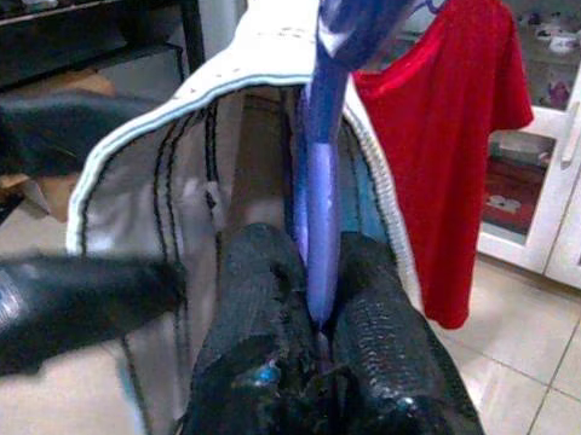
Operator: What distance is the point at 234,306 from the camera at?
Robot: Estimated at 6.8 centimetres.
Operator: What distance separates the point at 471,17 from the camera?
Robot: Maybe 56.4 centimetres.
Operator: I'd like to know how much farther the point at 569,139 is than the point at 251,302 from where the camera is.
Robot: 96.7 centimetres behind.
